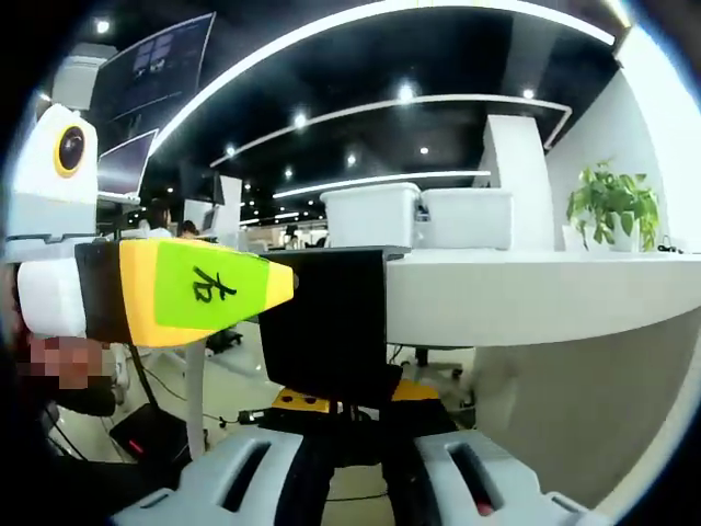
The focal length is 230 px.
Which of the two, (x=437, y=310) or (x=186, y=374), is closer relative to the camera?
(x=437, y=310)

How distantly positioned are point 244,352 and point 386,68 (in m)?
3.23

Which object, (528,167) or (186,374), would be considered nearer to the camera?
(186,374)

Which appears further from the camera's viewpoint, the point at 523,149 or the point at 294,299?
the point at 523,149

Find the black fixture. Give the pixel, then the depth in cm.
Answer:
[329,319], 7.1 cm

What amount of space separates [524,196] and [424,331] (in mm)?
3167

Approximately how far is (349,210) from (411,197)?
26.8 cm

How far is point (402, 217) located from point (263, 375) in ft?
3.99

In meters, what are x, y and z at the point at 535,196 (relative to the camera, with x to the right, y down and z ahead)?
(2.222, -0.857, 2.267)

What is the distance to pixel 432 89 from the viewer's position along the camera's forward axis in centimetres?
226.8

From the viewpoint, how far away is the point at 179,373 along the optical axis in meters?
0.98

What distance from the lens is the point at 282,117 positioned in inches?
112.59

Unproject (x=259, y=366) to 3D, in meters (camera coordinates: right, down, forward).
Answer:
(-0.693, 0.696, 1.344)

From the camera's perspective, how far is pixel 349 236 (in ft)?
3.30

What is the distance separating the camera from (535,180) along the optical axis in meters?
2.24

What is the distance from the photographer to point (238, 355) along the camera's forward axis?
1462mm

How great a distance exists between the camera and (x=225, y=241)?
3616mm

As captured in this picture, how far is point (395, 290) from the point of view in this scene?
0.208 feet

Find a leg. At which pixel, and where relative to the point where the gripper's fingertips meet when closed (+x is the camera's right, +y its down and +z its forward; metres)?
(195, 407), offset (-0.517, 0.382, 0.336)
